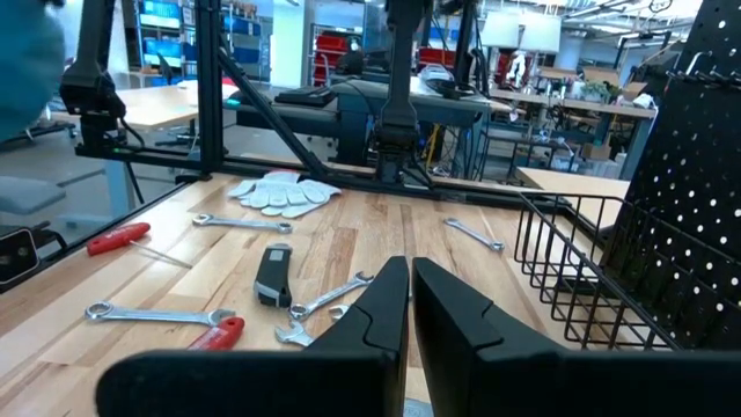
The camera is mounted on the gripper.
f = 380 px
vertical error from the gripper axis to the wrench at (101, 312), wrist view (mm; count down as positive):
+149
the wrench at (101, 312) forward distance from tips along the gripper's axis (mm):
189
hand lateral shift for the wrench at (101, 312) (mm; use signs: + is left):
+261
